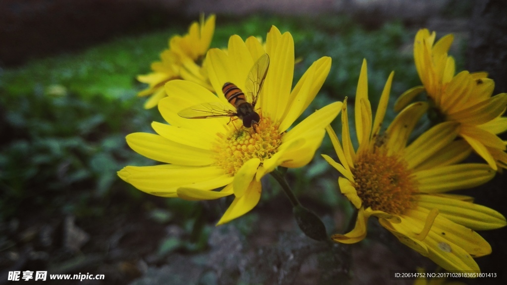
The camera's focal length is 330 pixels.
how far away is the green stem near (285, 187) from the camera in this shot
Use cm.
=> 5.1
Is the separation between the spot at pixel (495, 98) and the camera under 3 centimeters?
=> No.
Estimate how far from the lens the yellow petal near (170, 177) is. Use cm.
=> 5.1
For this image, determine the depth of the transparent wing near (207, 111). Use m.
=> 0.057
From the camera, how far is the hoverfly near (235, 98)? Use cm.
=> 5.6
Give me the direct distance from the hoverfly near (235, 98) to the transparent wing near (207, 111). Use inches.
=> 0.2
